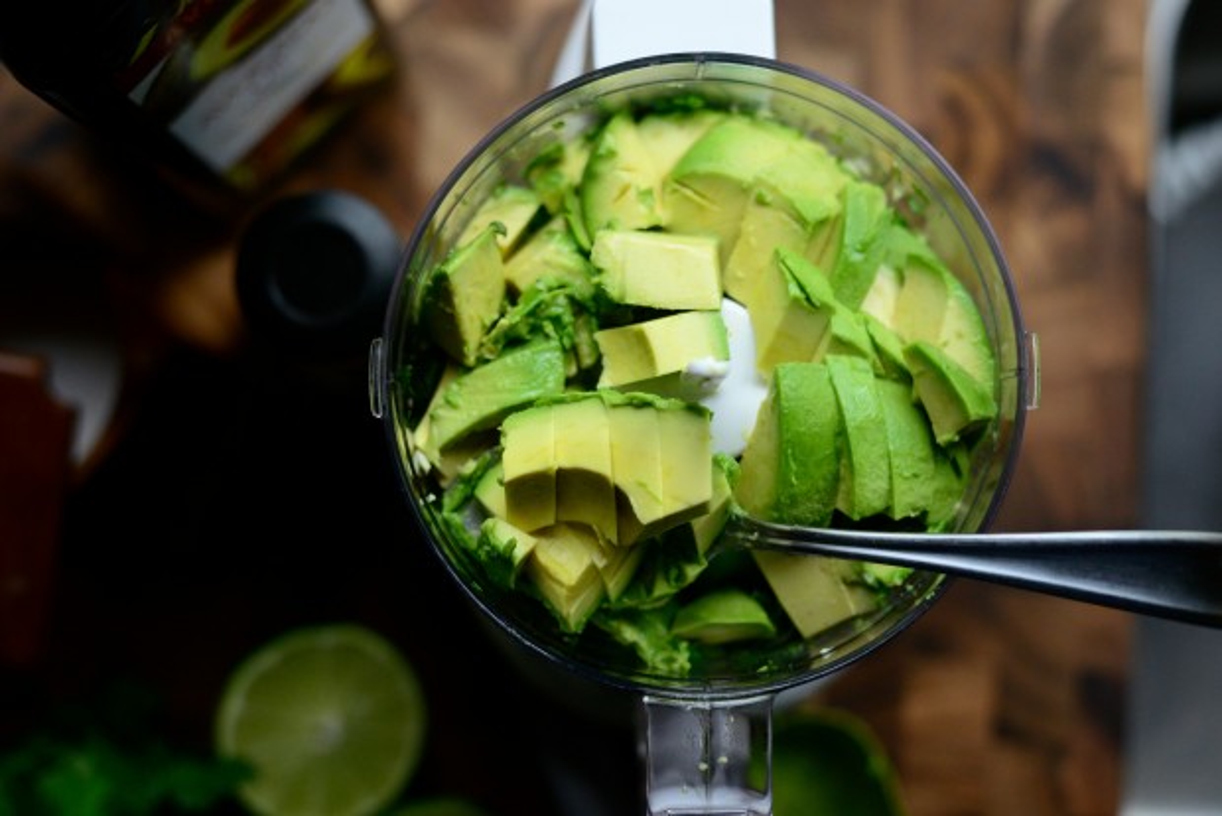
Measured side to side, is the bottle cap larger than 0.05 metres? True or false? False
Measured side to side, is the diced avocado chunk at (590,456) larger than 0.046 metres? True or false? False
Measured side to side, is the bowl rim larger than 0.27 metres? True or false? False
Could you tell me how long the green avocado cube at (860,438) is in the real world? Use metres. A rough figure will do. Roughly 0.03 metres
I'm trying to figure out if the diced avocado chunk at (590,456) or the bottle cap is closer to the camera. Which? The diced avocado chunk
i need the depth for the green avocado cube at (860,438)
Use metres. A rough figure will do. Roughly 0.33 metres
